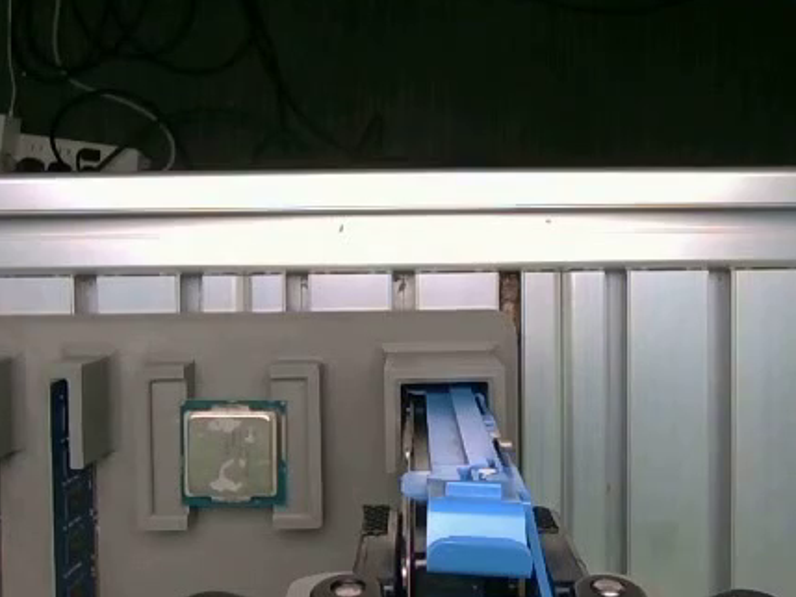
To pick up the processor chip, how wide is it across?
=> About 36 mm, judging by the image.
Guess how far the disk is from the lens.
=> That's 126 mm.
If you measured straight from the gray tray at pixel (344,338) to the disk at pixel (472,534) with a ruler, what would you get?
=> roughly 146 mm
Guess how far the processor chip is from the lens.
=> I'd estimate 253 mm.
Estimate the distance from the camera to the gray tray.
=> The camera is 266 mm from the gray tray.
